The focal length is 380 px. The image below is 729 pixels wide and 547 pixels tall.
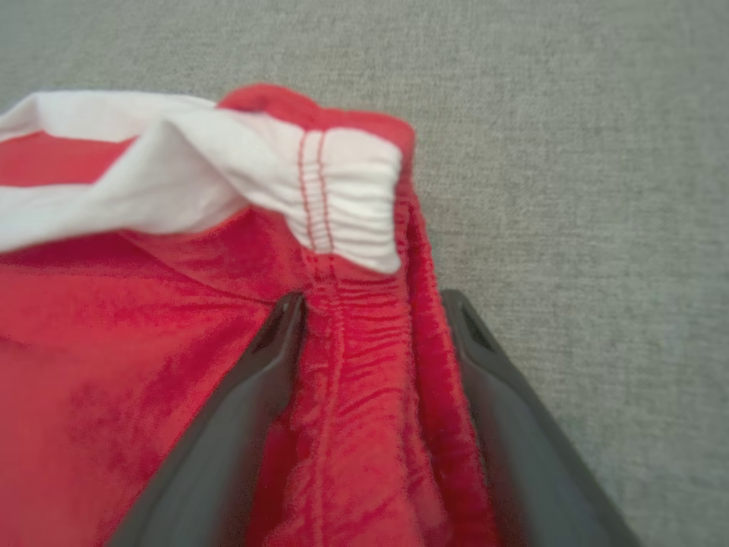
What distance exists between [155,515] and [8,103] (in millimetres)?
197

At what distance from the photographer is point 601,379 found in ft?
0.27

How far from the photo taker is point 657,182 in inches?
3.68

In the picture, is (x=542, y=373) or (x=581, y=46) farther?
(x=581, y=46)

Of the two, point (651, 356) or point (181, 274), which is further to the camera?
point (181, 274)

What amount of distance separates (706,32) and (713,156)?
0.05 m

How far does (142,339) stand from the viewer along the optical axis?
9.8 cm

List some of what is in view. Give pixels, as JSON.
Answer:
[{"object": "waistband", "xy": [360, 219]}]

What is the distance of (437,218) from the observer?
0.10 meters

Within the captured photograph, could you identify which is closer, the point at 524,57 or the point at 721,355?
the point at 721,355

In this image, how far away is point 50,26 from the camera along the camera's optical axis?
0.561 ft

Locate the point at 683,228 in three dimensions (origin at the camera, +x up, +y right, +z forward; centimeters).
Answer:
(1.1, 7.7, 8.9)

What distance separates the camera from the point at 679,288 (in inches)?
3.34

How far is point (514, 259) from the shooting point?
9.3 cm

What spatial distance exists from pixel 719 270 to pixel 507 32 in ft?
0.30

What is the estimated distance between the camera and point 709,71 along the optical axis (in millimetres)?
102

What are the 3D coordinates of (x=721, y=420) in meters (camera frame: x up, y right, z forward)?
(-0.030, 0.074, 0.075)

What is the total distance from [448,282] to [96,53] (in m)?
0.18
